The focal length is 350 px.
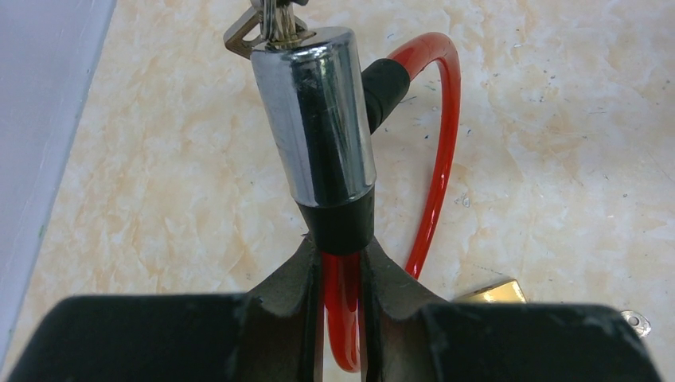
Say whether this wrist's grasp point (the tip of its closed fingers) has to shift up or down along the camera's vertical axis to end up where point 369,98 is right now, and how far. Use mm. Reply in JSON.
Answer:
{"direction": "up", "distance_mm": 46}

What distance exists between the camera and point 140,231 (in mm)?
354

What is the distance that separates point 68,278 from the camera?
0.37 metres

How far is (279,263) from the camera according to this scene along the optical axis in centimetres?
30.9

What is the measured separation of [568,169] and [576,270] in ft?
0.25

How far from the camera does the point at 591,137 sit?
261mm

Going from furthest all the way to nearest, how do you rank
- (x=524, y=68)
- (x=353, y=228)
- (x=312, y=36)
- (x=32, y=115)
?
(x=32, y=115), (x=524, y=68), (x=353, y=228), (x=312, y=36)

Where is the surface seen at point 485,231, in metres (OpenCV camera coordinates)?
(0.112, 0.032, 0.270)

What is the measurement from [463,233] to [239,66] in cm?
27.3

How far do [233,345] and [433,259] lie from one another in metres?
0.26

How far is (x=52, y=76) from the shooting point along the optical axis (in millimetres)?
401

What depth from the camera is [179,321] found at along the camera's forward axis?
3.3cm

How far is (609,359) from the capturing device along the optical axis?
0.03 metres

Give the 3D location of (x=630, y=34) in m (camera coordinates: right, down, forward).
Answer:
(0.224, -0.122, 0.265)

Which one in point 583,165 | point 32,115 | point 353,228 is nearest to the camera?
point 353,228

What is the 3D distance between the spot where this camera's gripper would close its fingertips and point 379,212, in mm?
147

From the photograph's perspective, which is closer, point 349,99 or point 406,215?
point 349,99

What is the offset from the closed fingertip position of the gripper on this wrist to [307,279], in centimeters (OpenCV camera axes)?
(-0.9, 0.4, -6.0)

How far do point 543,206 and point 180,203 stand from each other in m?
0.33

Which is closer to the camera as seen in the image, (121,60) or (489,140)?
(489,140)

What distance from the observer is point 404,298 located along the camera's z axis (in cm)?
7.5

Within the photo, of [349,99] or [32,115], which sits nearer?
[349,99]

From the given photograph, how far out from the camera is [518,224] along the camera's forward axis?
26.4 cm

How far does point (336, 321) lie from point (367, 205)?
5.1 cm

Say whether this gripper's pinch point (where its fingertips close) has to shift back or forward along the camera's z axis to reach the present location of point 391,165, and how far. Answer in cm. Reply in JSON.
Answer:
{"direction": "forward", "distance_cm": 14.8}

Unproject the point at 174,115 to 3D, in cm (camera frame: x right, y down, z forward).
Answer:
(-18.0, -8.1, 36.7)

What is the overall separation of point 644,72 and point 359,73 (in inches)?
11.59
